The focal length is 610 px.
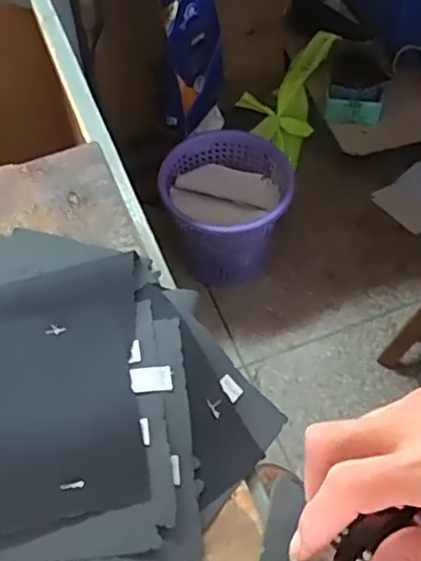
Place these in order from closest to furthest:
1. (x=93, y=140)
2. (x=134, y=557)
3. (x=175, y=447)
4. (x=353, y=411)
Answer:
1. (x=134, y=557)
2. (x=175, y=447)
3. (x=93, y=140)
4. (x=353, y=411)

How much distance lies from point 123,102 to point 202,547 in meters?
1.399

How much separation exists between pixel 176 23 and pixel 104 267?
87.2 centimetres

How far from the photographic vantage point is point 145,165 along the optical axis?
4.945 ft

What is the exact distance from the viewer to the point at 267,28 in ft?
5.541

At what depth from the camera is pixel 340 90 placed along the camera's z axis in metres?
1.538

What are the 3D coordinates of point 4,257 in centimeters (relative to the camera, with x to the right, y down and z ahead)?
(-20.1, -2.2, 58.3)

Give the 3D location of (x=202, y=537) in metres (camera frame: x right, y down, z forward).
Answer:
(-0.006, 0.182, 0.442)

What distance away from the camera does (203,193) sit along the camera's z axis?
1.347 meters

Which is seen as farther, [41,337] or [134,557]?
[41,337]

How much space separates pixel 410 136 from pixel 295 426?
788 millimetres

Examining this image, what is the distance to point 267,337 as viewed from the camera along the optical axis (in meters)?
1.476

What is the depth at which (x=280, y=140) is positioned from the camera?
1.645m

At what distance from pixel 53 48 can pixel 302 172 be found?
3.186ft

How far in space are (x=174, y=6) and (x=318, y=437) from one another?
1.146 meters

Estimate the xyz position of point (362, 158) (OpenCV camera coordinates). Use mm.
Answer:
(405, -326, 1621)

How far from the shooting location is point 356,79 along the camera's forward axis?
5.511 ft

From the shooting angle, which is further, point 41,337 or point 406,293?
point 406,293

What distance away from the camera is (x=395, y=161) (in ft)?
5.403

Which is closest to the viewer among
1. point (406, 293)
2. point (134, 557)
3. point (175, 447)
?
point (134, 557)

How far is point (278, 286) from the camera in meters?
1.550

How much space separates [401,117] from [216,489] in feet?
4.293

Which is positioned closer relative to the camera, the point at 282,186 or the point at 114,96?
the point at 282,186
